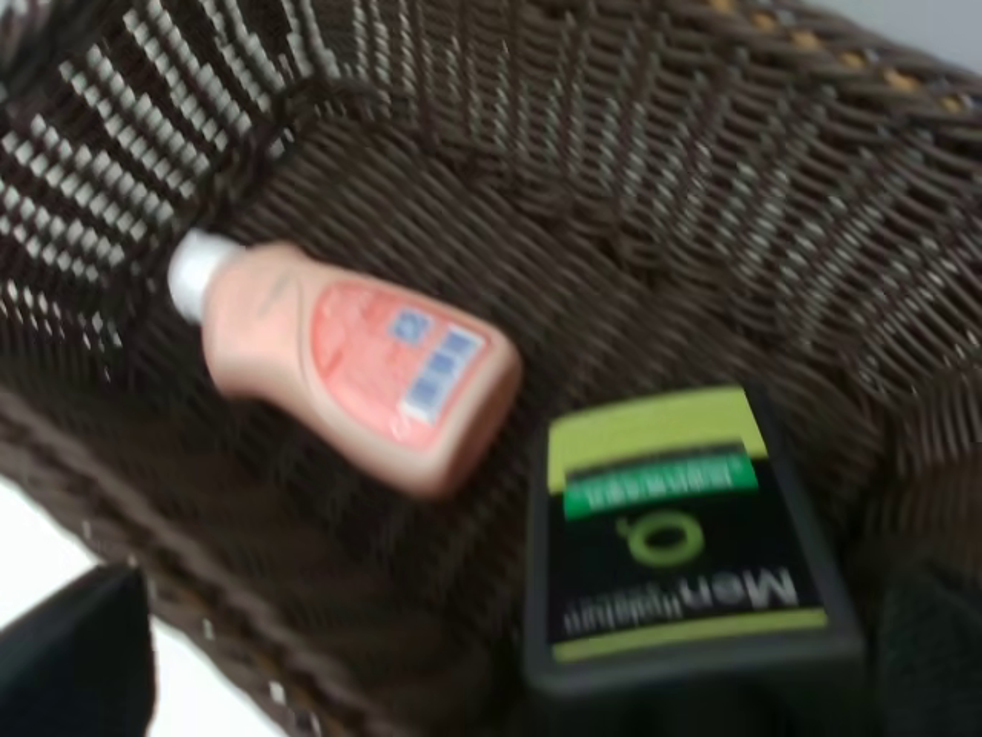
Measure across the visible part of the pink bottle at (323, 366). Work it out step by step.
Real size: about 4.5 cm
Endpoints: (298, 418), (368, 276)
Apparent size = sqrt((368 - 298)^2 + (418 - 276)^2) = 158 px
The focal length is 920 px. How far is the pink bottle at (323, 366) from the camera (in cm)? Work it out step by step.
Distance = focal length * real size / apparent size = 920 * 4.5 / 158 = 26.2 cm
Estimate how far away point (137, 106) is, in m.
0.275
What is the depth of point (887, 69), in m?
0.205
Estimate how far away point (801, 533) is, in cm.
18.5
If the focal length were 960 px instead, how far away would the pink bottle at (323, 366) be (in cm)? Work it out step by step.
Distance = focal length * real size / apparent size = 960 * 4.5 / 158 = 27.3 cm
